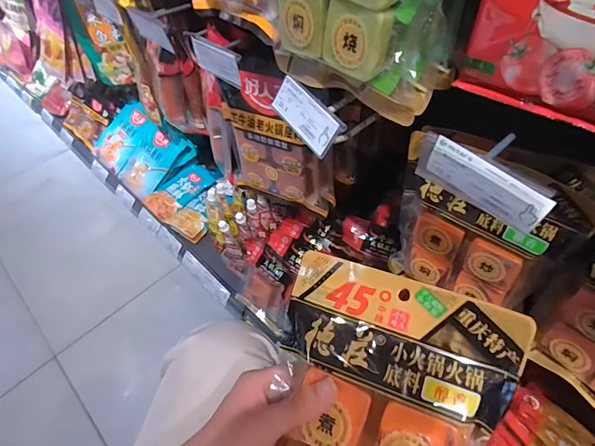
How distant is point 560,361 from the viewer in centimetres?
44.3

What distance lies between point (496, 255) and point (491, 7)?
256 mm

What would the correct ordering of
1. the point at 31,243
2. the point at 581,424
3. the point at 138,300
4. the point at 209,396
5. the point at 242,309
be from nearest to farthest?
1. the point at 209,396
2. the point at 581,424
3. the point at 242,309
4. the point at 138,300
5. the point at 31,243

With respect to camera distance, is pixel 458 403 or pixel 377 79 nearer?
pixel 458 403

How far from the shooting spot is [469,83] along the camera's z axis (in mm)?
322

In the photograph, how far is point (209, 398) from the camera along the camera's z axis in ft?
1.179

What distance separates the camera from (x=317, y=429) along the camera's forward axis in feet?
1.016

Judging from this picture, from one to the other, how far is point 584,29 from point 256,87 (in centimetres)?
42.9

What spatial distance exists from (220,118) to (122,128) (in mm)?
664

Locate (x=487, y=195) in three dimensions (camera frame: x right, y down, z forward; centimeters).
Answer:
(15.0, -2.2, 30.3)

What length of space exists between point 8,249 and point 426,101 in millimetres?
1352

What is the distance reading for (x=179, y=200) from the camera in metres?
1.013

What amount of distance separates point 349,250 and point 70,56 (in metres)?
0.989

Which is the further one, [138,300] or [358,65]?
[138,300]

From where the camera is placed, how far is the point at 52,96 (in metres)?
1.482

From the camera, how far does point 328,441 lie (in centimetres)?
30.4

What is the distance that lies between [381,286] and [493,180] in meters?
0.121

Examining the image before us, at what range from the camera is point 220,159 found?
29.79 inches

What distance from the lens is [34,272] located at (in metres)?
1.190

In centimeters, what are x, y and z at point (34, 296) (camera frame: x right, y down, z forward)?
(-80.0, 22.2, 116.8)

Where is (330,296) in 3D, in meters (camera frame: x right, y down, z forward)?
(0.030, 0.065, 0.340)

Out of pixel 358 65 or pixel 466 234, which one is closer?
pixel 358 65

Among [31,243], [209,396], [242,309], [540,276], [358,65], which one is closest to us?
[358,65]
